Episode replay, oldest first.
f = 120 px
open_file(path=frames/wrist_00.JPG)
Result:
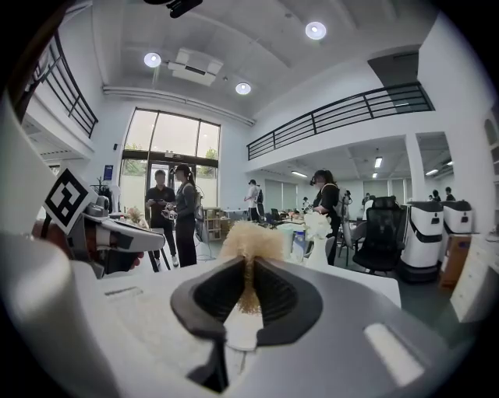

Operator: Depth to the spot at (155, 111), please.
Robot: 3.12 m
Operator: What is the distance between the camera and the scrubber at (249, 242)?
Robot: 0.11 m
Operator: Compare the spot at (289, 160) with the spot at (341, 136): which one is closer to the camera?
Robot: The spot at (341, 136)
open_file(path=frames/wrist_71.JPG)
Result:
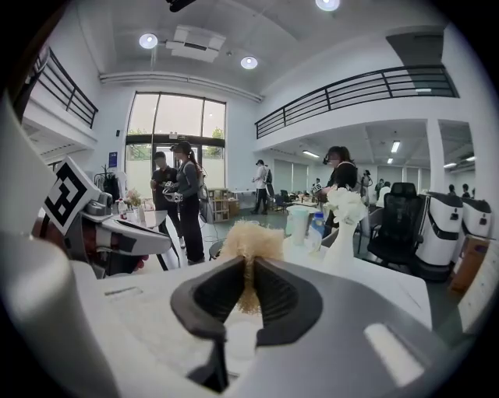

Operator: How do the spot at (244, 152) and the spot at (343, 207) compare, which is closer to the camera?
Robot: The spot at (343, 207)
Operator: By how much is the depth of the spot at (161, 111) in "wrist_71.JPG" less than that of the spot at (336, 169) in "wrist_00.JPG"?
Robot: 1.06 m
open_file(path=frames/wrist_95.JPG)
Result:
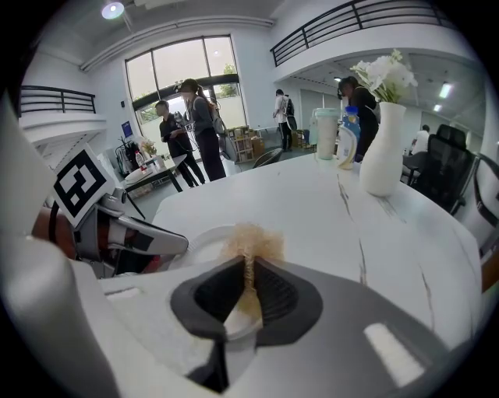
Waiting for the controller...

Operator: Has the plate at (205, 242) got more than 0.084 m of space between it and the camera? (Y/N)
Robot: Y
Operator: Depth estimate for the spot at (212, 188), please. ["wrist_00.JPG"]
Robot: 4.58 m
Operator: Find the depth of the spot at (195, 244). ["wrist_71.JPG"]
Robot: 1.43 m
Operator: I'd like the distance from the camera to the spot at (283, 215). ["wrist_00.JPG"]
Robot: 5.52 m
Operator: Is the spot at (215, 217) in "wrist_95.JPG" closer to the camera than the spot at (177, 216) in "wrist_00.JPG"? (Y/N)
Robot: Y
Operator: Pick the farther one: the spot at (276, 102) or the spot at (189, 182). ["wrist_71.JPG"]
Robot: The spot at (276, 102)
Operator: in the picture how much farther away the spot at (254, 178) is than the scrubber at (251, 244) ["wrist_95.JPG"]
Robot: 0.24 m
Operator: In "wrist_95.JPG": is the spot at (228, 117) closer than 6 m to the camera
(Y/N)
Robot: Y
